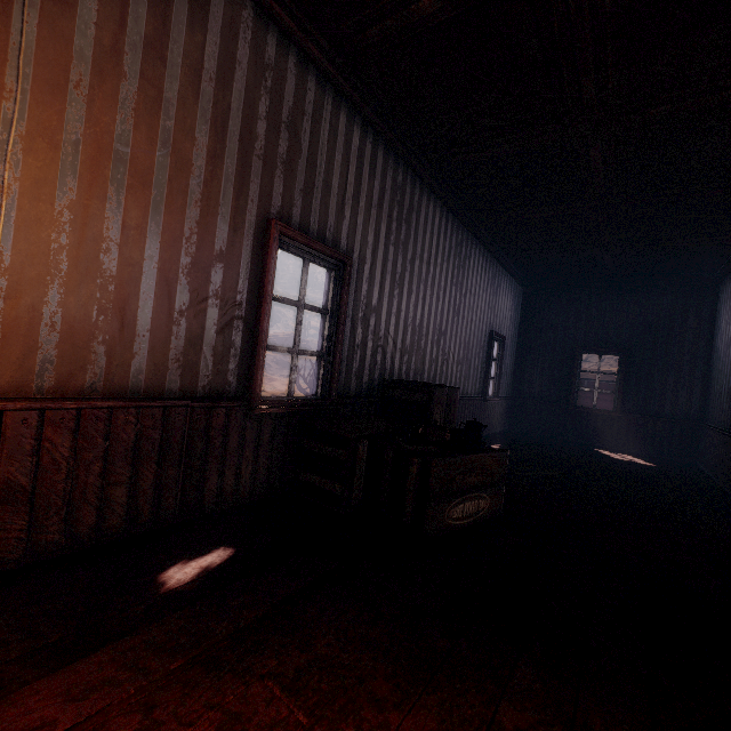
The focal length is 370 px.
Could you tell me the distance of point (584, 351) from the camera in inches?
349

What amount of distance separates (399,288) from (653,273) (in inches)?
268

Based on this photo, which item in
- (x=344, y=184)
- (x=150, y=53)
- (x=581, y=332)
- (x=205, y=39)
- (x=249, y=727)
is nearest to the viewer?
(x=249, y=727)

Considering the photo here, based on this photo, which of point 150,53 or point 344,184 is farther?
point 344,184

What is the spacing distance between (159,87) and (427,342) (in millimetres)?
4147

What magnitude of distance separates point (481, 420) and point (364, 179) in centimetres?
563

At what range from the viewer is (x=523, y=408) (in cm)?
955

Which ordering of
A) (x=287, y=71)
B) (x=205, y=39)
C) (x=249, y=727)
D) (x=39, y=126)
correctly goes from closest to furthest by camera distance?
(x=249, y=727) → (x=39, y=126) → (x=205, y=39) → (x=287, y=71)

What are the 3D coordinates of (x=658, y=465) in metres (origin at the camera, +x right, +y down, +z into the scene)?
(5.53, 1.89, 6.90)

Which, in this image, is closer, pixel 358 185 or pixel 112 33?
pixel 112 33

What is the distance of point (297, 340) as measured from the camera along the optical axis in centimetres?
335

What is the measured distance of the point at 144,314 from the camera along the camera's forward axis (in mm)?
2262

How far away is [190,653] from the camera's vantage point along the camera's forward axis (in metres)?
1.44

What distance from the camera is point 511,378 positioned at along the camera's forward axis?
9.69m

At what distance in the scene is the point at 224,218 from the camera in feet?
8.64

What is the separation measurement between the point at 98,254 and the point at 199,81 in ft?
4.43

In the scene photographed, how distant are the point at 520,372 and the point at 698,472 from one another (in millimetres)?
4015

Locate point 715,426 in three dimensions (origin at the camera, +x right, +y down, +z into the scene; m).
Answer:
(6.33, 1.11, 6.61)

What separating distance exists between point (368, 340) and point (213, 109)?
8.24ft

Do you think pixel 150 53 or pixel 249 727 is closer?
pixel 249 727

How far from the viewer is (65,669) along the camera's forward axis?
131cm

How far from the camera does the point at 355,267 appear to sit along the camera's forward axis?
12.8 ft

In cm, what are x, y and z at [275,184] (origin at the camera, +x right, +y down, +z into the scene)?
(-73, -147, 297)
